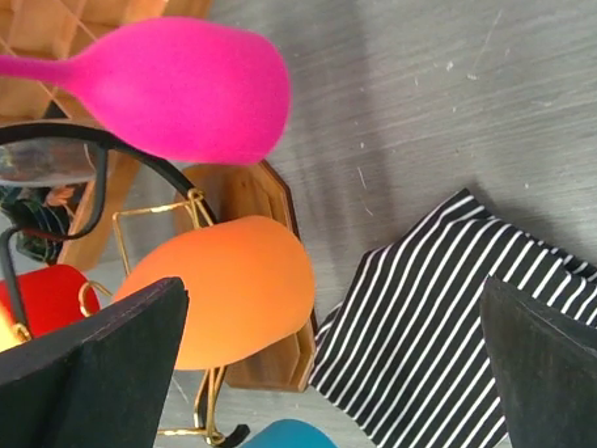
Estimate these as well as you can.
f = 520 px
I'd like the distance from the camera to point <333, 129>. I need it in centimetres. Around 40.5 centimeters
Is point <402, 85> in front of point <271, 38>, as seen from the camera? Yes
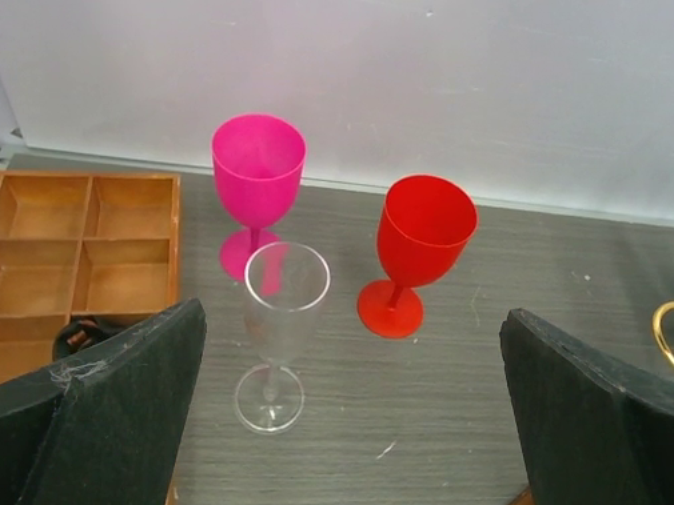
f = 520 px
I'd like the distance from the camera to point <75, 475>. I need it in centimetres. Around 8.3 centimeters
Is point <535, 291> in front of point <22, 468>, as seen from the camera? No
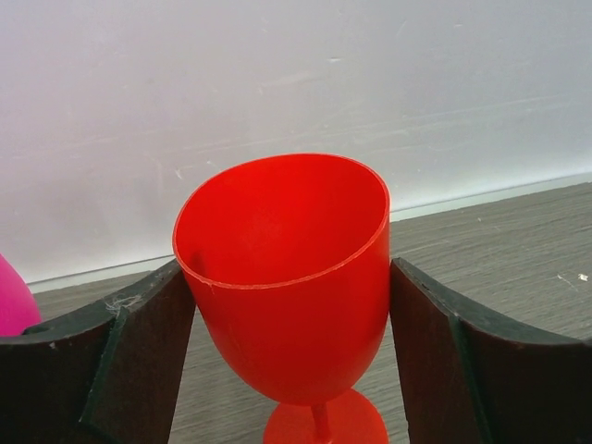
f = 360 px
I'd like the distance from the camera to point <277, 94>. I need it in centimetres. Around 27.5 centimeters
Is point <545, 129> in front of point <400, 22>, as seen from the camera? No
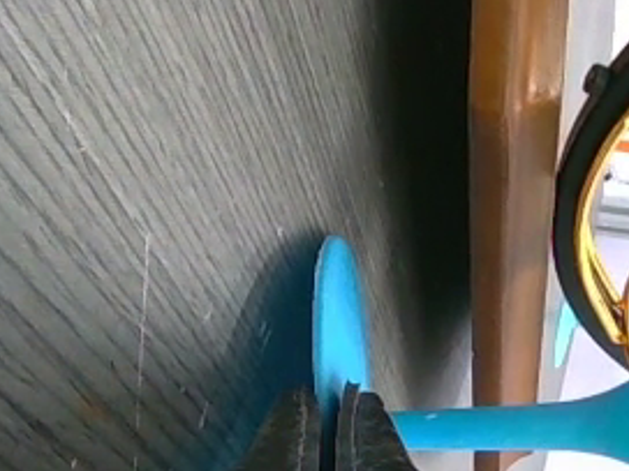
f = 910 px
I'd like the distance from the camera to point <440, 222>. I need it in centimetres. Around 27.6 centimeters
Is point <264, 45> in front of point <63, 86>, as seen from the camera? No
